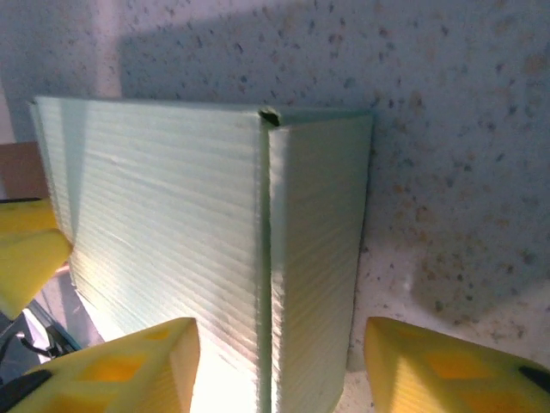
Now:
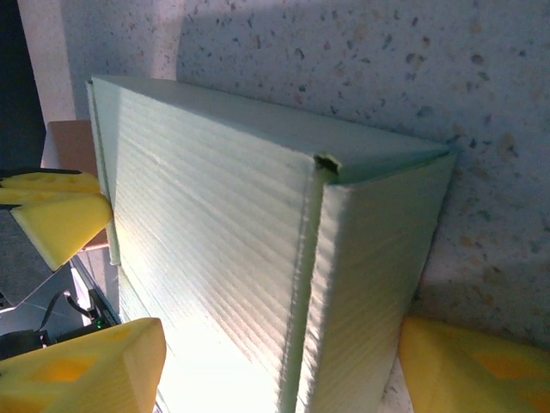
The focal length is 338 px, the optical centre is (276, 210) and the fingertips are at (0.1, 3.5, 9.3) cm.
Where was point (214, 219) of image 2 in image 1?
[177, 198]
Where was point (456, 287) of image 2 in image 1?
[396, 232]
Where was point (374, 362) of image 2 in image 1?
[335, 312]
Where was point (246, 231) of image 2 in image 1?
[208, 197]
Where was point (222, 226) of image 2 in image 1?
[186, 201]
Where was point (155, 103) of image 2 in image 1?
[108, 105]
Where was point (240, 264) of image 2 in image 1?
[206, 230]
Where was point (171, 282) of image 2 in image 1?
[139, 280]
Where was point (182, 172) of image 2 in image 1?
[142, 163]
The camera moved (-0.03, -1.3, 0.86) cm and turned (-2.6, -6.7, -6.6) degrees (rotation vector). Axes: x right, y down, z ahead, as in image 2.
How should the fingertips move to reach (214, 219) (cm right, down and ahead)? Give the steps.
In image 1: (177, 198)
Lens distortion: small
Corrected for the turn = (177, 198) rotated by (2.6, 6.7, 6.6) degrees = (221, 174)
Parallax in y = 174 - 219 = -45 px
Pixels from centre = 174 - 210 = -36 px
Depth = (focal length * move down - pixels from centre * move ahead) / parallax = (338 * (-1.3) - (-36) * 0.86) / (-45) = (-439.4 - (-30.96)) / (-45) = -408.44 / (-45) = 9.1 cm
Right of the camera = (x - centre x) * depth / focal length = (214 - 276) * 9.1 / 338 = -1.7 cm
Down from the camera = (y - centre y) * depth / focal length = (219 - 210) * 9.1 / 338 = 0.2 cm
Offset = (right, down, depth) - fingertips = (-1.7, 0.2, 9.1) - (0.1, 3.5, 9.3) = (-1.8, -3.3, -0.2) cm
Between the fingers? no
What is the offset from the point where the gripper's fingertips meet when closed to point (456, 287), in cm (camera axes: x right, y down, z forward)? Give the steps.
In image 1: (396, 232)
Lens distortion: small
Corrected for the turn = (396, 232) rotated by (2.6, 6.7, 6.6) degrees = (439, 234)
Parallax in y = 234 - 287 = -53 px
Pixels from centre = 234 - 210 = 24 px
Depth = (focal length * move down - pixels from centre * move ahead) / parallax = (338 * (-1.3) - 24 * 0.86) / (-53) = (-439.4 - 20.64) / (-53) = -460.04 / (-53) = 8.7 cm
Right of the camera = (x - centre x) * depth / focal length = (456 - 276) * 8.7 / 338 = 4.6 cm
Down from the camera = (y - centre y) * depth / focal length = (287 - 210) * 8.7 / 338 = 2.0 cm
Offset = (right, down, depth) - fingertips = (4.6, 2.0, 8.7) - (0.1, 3.5, 9.3) = (4.5, -1.5, -0.6) cm
Between the fingers? maybe
